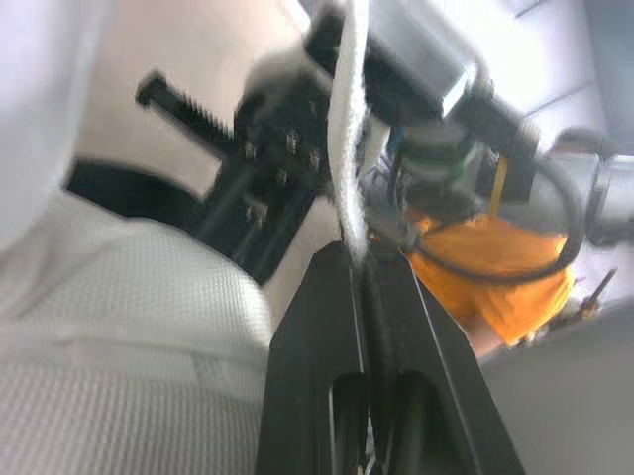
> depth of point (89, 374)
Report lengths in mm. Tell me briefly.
Point (89, 374) has a depth from the camera of 66 mm.
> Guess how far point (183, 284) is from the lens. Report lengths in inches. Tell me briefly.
Point (183, 284) sits 3.3 in from the camera.
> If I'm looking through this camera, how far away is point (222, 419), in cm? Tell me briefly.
The camera sees point (222, 419) at a depth of 7.0 cm.
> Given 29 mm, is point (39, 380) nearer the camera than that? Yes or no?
No
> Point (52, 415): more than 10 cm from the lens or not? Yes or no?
No
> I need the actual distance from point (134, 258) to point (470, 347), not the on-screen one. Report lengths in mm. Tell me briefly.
Point (134, 258) and point (470, 347) sit about 70 mm from each other.
